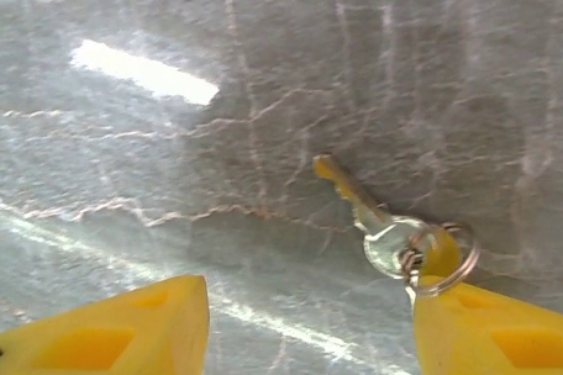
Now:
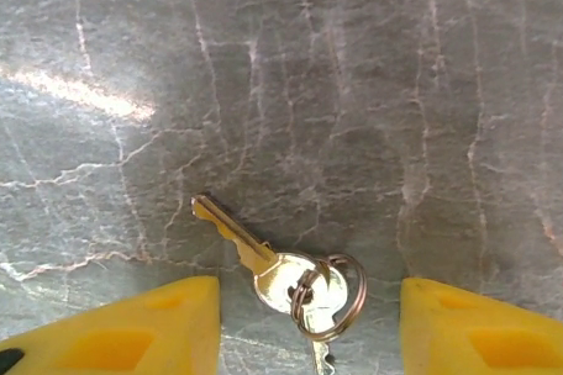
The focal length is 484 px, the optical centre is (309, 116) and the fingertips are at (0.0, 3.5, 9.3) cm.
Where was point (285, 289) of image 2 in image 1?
[395, 253]
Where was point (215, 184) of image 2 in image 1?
[337, 144]
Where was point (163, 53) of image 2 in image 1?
[302, 16]
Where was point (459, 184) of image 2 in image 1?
out of view
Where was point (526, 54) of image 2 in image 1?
out of view
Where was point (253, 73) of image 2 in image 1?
[385, 37]
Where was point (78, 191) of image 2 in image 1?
[209, 145]
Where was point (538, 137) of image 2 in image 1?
out of view
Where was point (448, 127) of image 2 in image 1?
out of view
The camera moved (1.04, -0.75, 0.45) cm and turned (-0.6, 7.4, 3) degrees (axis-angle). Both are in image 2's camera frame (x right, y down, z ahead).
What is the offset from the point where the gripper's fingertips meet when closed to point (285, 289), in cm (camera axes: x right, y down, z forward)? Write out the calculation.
In image 1: (395, 253)
Lens distortion: small
With the camera's turn undone = (395, 253) rotated by (0.6, -7.4, -3) degrees = (338, 243)
Parallax in x = 338 - 285 = 53 px
Pixels from centre = 338 - 309 = 29 px
Depth = (focal length * move right - pixels from centre * move ahead) / parallax = (484 * 1.04 - 29 * 0.45) / 53 = (503.36 - 13.05) / 53 = 490.31 / 53 = 9.3 cm
Right of the camera = (x - centre x) * depth / focal length = (285 - 309) * 9.3 / 484 = -0.5 cm
Down from the camera = (y - centre y) * depth / focal length = (289 - 116) * 9.3 / 484 = 3.3 cm
From the fingertips = (right, down, depth) - fingertips = (-0.5, 3.3, 9.3) - (0.0, 3.5, 9.3) = (-0.5, -0.2, 0.0) cm
Between the fingers? yes
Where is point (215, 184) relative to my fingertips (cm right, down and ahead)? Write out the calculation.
In image 1: (337, 144)
Lens distortion: small
With the camera's turn undone = (337, 144) rotated by (0.6, -7.4, -3) degrees = (276, 139)
Parallax in x = 276 - 215 = 61 px
Pixels from centre = 276 - 309 = -33 px
Depth = (focal length * move right - pixels from centre * move ahead) / parallax = (484 * 1.04 - (-33) * 0.45) / 61 = (503.36 - (-14.85)) / 61 = 518.21 / 61 = 8.5 cm
Right of the camera = (x - centre x) * depth / focal length = (215 - 309) * 8.5 / 484 = -1.7 cm
Down from the camera = (y - centre y) * depth / focal length = (184 - 116) * 8.5 / 484 = 1.2 cm
From the fingertips = (right, down, depth) - fingertips = (-1.7, 1.2, 8.5) - (0.0, 3.5, 9.3) = (-1.7, -2.3, -0.8) cm
Between the fingers? no
